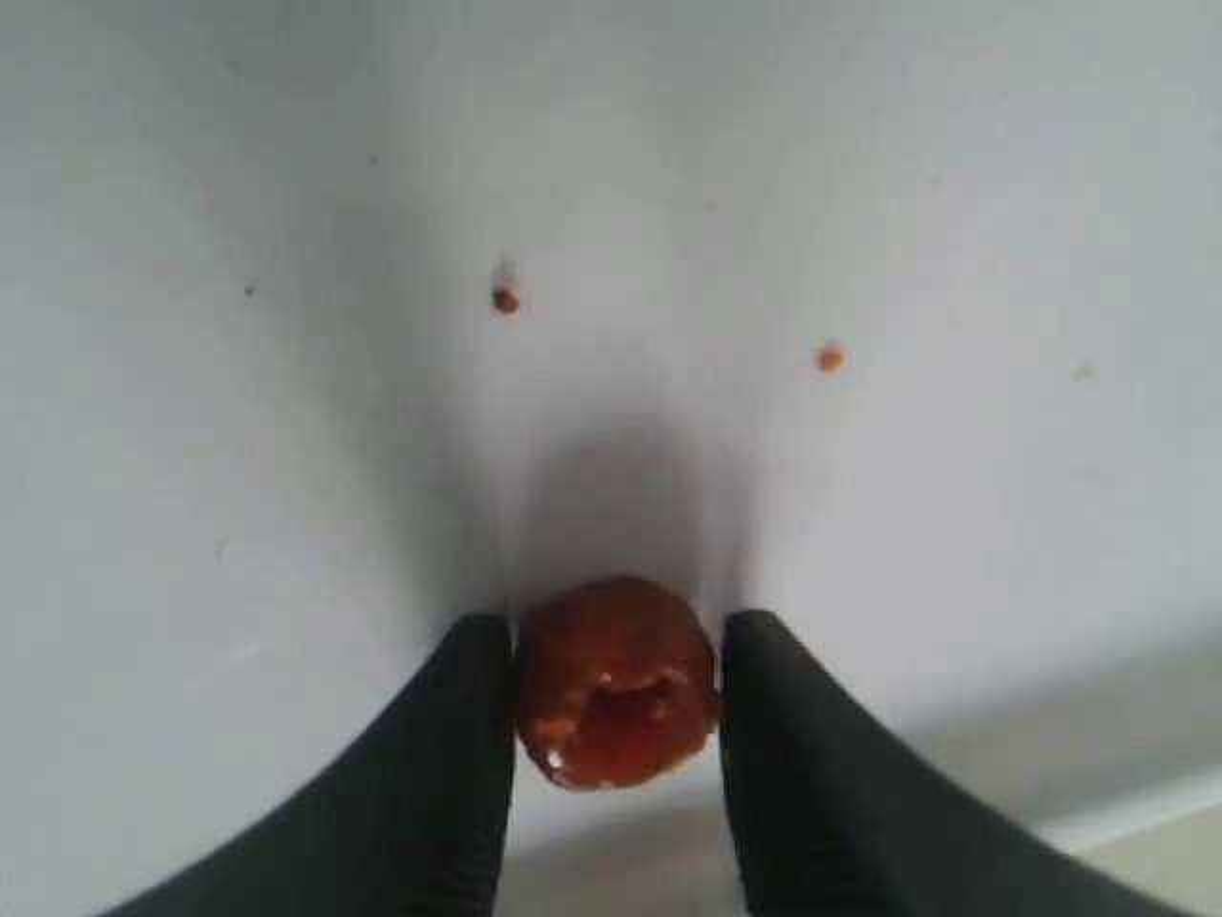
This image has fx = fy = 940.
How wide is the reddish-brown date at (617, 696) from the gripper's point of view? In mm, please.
23mm

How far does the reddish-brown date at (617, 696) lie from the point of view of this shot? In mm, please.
107mm

